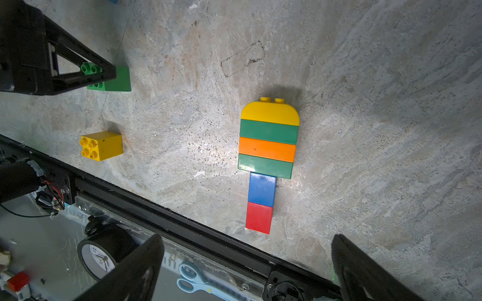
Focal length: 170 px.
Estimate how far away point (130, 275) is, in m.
0.071
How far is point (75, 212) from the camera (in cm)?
36.5
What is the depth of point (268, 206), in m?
0.209
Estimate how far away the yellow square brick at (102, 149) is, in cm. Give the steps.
Actual size ≈ 4.3 cm
Endpoints: (99, 132), (104, 159)
Size in pixels = √((104 − 99)² + (159 − 132)²) = 27 px
Distance = focal length × actual size ÷ size in pixels = 170 × 4.3 ÷ 27 = 27.1 cm
